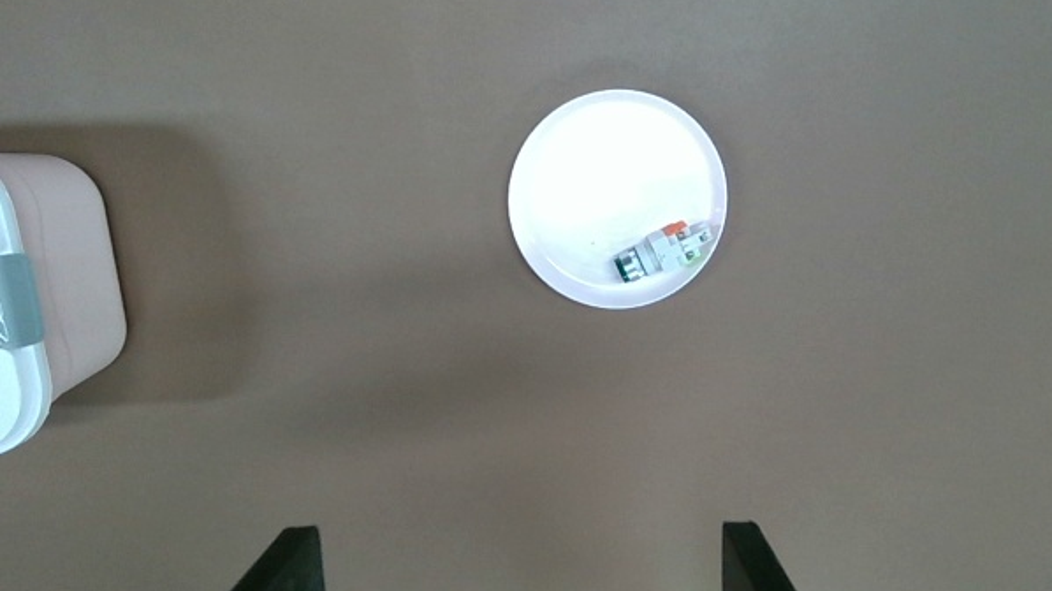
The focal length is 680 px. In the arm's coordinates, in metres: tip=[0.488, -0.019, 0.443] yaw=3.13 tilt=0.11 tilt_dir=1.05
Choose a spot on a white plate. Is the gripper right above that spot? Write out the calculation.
White plate: at (581, 199)
Spot straight below the gripper: (576, 249)
Gap right in the picture ≈ 0.005 m
Gap up in the picture ≈ 0.043 m
Picture right, in the arm's axes = (cos(yaw), sin(yaw)) = (cos(3.13), sin(3.13)) = (-1.000, 0.012)
Picture up, in the arm's axes = (-sin(yaw), cos(yaw)) = (-0.012, -1.000)
Move = gap right × picture right + gap up × picture up = 0.005 × (-1.000, 0.012) + 0.043 × (-0.012, -1.000) = (-0.006, -0.043) m
Target = tip + move = (0.488, -0.019) + (-0.006, -0.043) = (0.482, -0.062) m
Distance to move = √((-0.006)² + (-0.043)²) = 0.043 m
Lined up (within 0.02 m)? 0.043 ≥ 0.02, so no
